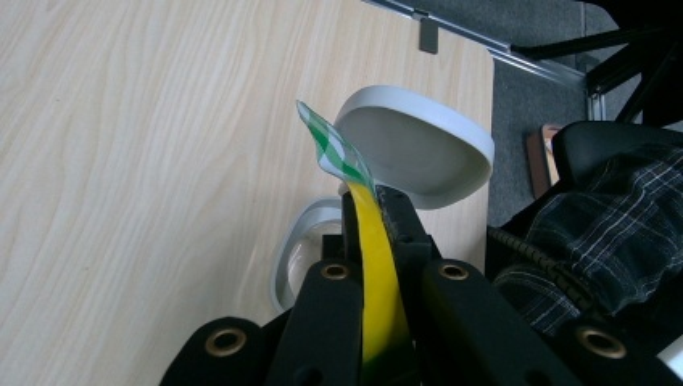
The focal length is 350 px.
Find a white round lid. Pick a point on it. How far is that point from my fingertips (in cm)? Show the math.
Where the fingertips would meet: at (371, 216), depth ≈ 11.4 cm
White round lid: at (426, 148), depth ≈ 16.6 cm
Forward = object depth − fingertip depth = 16.6 − 11.4 = 5.2 cm
Right of the fingertips ≈ 3.0 cm
Down from the fingertips ≈ -2.8 cm
Total distance = √(forward² + right² + down²) = √(5.2² + 3.0² + (-2.8)²) = 6.6 cm
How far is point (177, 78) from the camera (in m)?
0.308
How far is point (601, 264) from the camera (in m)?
0.252
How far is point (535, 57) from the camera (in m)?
1.334
